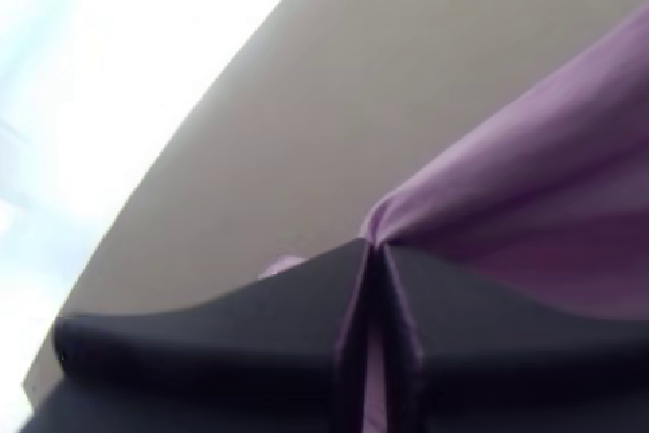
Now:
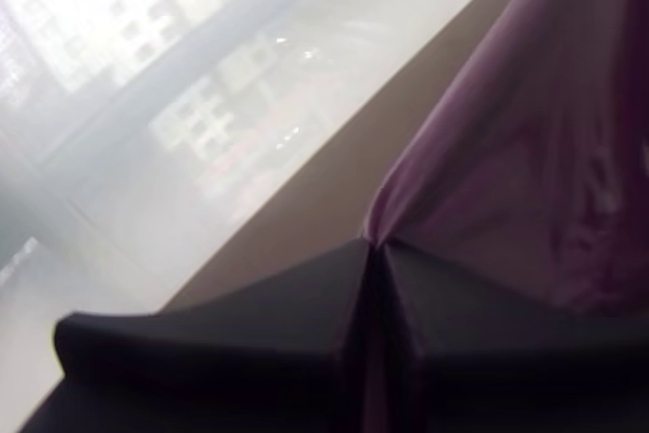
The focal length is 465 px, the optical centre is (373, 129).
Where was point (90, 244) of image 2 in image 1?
[20, 174]
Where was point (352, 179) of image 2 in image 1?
[338, 23]
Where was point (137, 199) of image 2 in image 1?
[66, 104]
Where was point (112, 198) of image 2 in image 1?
[34, 109]
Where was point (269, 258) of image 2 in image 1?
[235, 149]
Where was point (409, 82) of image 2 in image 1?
out of view
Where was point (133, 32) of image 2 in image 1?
out of view
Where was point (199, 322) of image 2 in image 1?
on the gripper
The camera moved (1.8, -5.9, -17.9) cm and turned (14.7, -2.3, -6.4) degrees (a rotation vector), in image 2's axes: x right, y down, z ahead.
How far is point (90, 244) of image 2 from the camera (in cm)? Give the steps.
In image 1: (20, 174)
Lens distortion: too large to triangulate
Estimated depth: about 63.5 cm
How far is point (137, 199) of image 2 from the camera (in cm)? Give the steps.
In image 1: (66, 104)
Lens distortion: too large to triangulate
Estimated depth: about 68.2 cm
